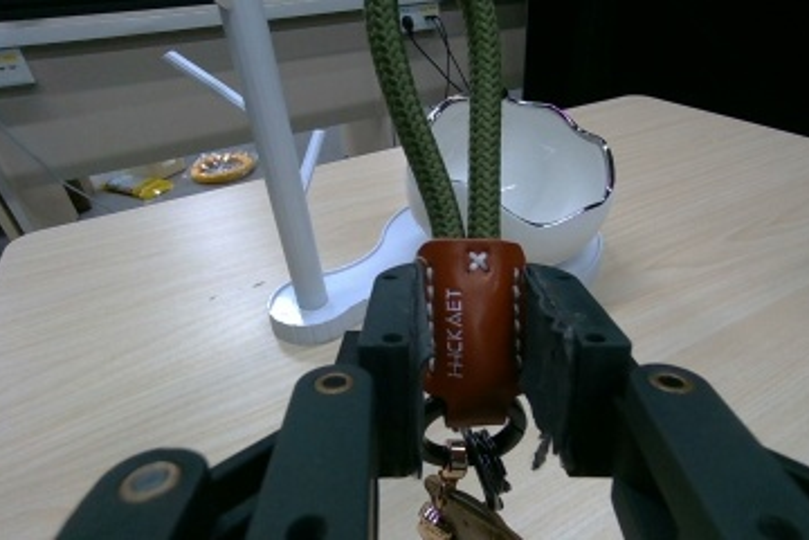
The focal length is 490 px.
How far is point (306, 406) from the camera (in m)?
0.06
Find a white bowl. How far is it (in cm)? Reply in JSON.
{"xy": [558, 178], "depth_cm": 36.5}
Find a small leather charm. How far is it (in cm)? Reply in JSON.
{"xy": [470, 266], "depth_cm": 9.1}
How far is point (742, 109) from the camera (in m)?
1.12
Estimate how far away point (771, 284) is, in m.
0.35
